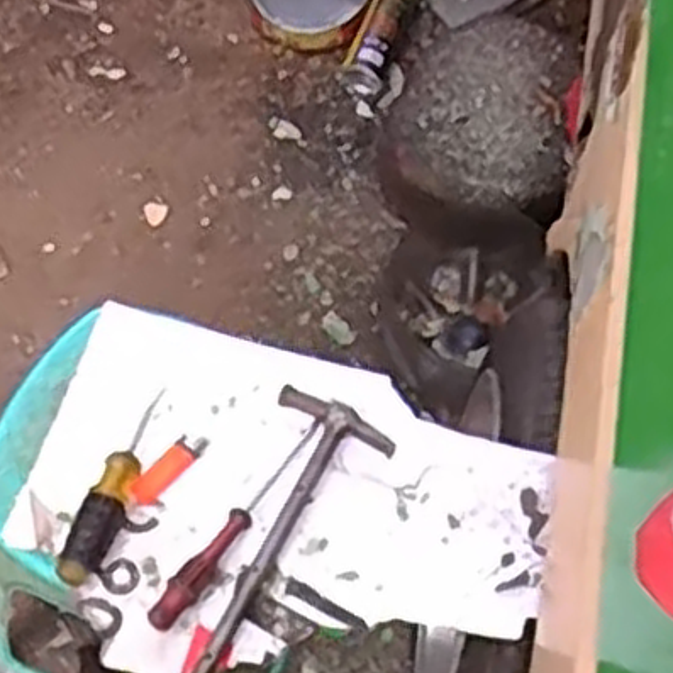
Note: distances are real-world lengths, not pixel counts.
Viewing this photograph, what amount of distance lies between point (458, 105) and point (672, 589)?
3.925ft

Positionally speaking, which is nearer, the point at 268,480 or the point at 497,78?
the point at 268,480

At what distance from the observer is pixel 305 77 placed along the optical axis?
1685 mm

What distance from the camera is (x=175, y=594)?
2.828ft

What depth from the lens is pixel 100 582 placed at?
886 mm

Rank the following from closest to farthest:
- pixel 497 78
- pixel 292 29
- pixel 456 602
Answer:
pixel 456 602 → pixel 497 78 → pixel 292 29

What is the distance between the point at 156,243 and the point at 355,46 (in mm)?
411

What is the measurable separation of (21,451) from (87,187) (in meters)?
0.726

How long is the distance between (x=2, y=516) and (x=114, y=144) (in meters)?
0.838

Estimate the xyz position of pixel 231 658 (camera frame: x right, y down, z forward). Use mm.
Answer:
(-77, 234, 857)

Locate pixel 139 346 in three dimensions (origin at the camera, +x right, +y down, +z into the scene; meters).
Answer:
(-0.165, 0.009, 0.968)

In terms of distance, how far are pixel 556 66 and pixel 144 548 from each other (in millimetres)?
944

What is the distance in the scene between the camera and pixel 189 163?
162.5cm

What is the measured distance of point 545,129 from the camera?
1.515m

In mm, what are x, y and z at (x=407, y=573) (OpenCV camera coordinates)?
(54, 180, 898)

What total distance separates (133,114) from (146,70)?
83 millimetres

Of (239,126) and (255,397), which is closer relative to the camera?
(255,397)

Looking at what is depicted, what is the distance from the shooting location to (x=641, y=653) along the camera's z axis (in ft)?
2.827

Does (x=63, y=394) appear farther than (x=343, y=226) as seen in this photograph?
No

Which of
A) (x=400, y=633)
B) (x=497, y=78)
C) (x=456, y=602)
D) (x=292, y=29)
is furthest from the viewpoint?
(x=292, y=29)

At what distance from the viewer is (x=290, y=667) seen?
132.4cm

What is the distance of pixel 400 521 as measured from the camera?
91.6 centimetres

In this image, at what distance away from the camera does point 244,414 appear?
95.5cm
